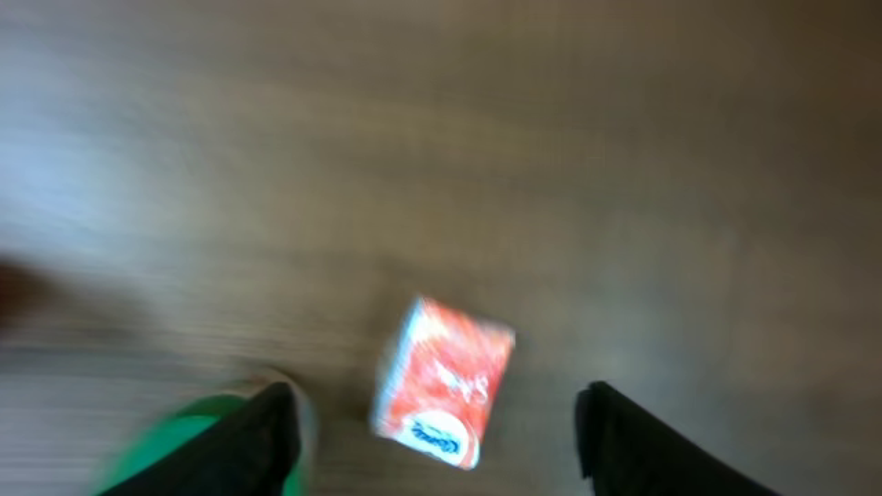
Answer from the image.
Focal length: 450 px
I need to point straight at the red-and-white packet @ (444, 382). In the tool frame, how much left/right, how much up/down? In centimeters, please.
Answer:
Right by 0.1cm and down by 7.6cm.
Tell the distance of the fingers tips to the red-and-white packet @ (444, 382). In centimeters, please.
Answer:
11.8cm.
